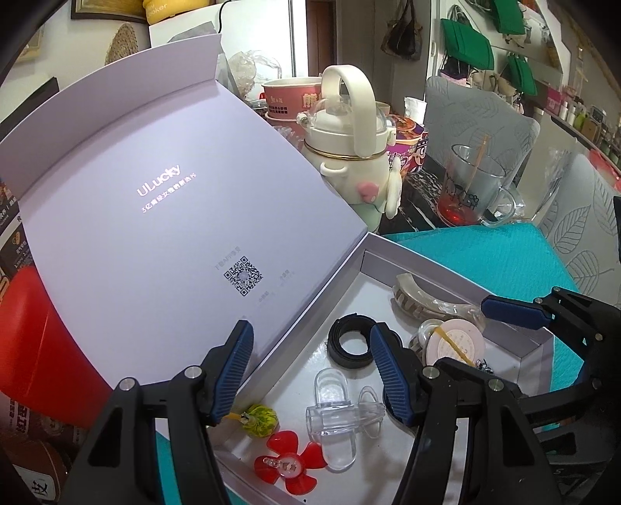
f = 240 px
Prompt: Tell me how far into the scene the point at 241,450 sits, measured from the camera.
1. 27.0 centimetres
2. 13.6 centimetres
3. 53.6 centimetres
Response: 2. 13.6 centimetres

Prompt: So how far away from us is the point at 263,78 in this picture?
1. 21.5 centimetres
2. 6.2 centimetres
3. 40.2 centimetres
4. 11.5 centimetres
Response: 3. 40.2 centimetres

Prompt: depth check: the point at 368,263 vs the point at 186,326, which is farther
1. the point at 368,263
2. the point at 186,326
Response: 1. the point at 368,263

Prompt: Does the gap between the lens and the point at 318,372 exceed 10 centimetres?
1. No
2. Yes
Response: 2. Yes

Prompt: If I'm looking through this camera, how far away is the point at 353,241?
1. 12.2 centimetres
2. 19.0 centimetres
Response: 2. 19.0 centimetres

